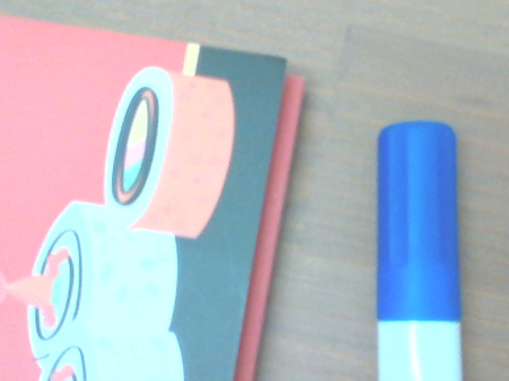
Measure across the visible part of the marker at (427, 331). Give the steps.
Actual span ≈ 1.4 cm
Edge pixels: (377, 333), (459, 330)
Span in the image = sqrt((459 - 377)^2 + (333 - 330)^2) = 82 px
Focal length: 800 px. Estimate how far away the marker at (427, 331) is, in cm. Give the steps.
Distance from the camera = focal length * actual span / span in the image = 800 * 1.4 / 82 = 13.7 cm
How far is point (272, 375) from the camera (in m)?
0.152
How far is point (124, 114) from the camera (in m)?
0.144
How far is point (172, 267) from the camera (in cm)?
14.1
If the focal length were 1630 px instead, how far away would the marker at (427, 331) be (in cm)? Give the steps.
Distance from the camera = focal length * actual span / span in the image = 1630 * 1.4 / 82 = 27.8 cm
